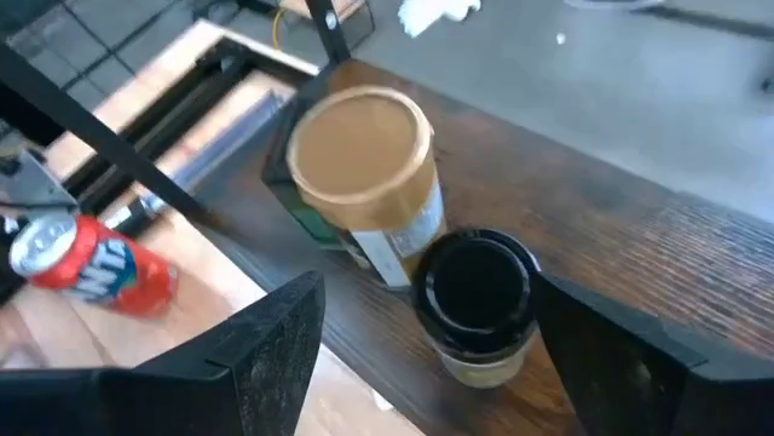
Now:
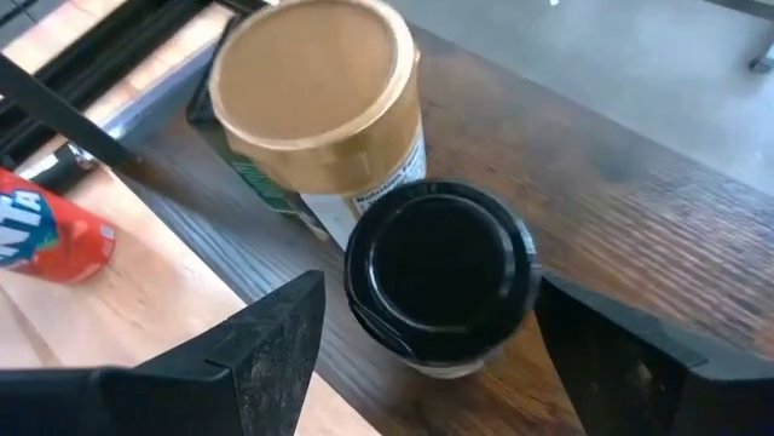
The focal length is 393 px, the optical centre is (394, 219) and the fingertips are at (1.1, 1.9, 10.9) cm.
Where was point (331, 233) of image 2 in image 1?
[373, 261]
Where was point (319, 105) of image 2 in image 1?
[366, 171]
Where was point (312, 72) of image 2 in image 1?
[360, 147]
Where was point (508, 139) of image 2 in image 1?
[512, 180]
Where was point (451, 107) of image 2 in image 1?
[461, 154]
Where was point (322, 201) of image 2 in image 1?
[366, 236]
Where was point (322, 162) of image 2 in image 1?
[368, 209]
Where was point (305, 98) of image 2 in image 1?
[355, 166]
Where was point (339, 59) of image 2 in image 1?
[378, 138]
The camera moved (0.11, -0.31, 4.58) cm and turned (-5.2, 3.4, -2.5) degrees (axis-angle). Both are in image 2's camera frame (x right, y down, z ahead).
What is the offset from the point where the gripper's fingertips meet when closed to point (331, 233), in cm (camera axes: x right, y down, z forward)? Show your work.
In image 1: (373, 261)
Lens distortion: small, but there's too little parallax to triangulate reliably
Depth by eye: about 15.2 cm
Right of the camera = (x - centre x) * depth / focal length = (331 - 394) * 15.2 / 393 = -2.4 cm
Down from the camera = (y - centre y) * depth / focal length = (233 - 219) * 15.2 / 393 = 0.5 cm
From the fingertips = (right, down, depth) - fingertips = (-2.4, 0.5, 15.2) - (1.1, 1.9, 10.9) = (-3.5, -1.4, 4.3) cm
Is that point where the fingertips would close? no
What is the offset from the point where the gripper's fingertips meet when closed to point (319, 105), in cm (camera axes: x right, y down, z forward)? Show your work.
In image 1: (366, 171)
Lens distortion: small
With the camera's turn undone = (366, 171) rotated by (5.2, -3.4, 2.5) degrees = (345, 132)
Parallax in y = 132 - 105 = 27 px
Pixels from centre = 132 - 219 = -87 px
Depth = (focal length * move down - pixels from centre * move ahead) / parallax = (393 * (-0.31) - (-87) * 4.58) / 27 = (-121.83 - (-398.46)) / 27 = 276.63 / 27 = 10.2 cm
Right of the camera = (x - centre x) * depth / focal length = (319 - 394) * 10.2 / 393 = -1.9 cm
Down from the camera = (y - centre y) * depth / focal length = (105 - 219) * 10.2 / 393 = -3.0 cm
From the fingertips = (right, down, depth) - fingertips = (-1.9, -3.0, 10.2) - (1.1, 1.9, 10.9) = (-3.0, -4.9, -0.7) cm
Is that point where the fingertips would close? no
